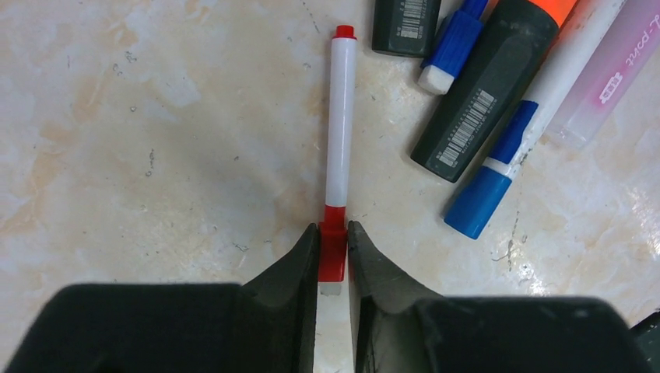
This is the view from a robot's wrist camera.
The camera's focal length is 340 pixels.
Input: Give me the width of the dark blue cap at (473, 207), please.
Output: Roughly 1.6 centimeters.
Input: Looking at this picture, how long is the dark blue cap at (473, 207)?
Output: I'd guess 3.0 centimeters.
Input: What's the depth to the lilac pen at (631, 40)?
Output: I'd say 13.7 centimeters.
